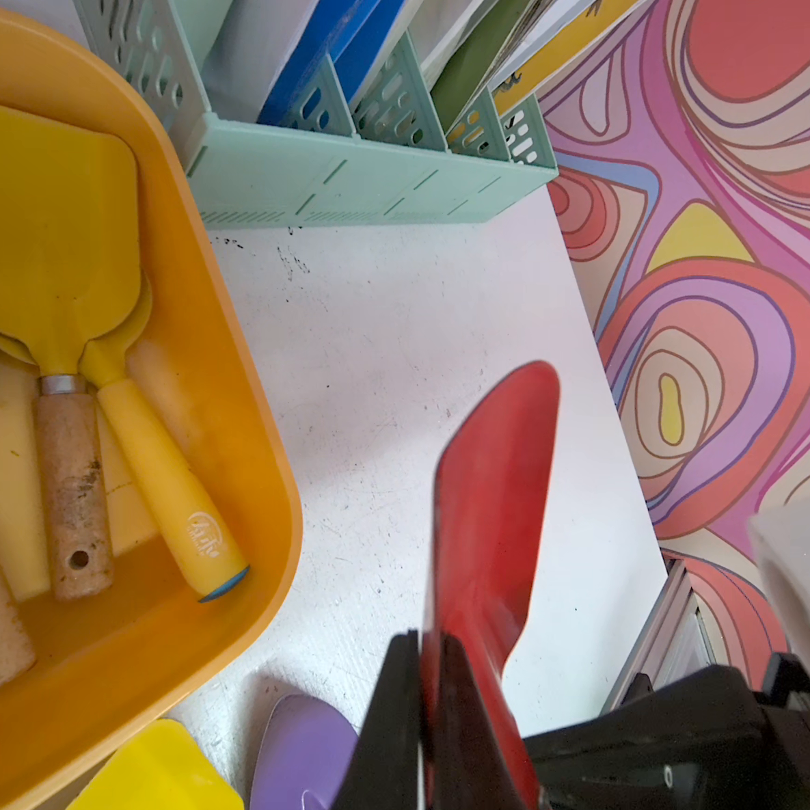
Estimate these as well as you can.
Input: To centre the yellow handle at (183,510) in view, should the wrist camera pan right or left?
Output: left
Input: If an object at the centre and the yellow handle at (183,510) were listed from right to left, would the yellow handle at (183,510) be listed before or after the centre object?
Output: after
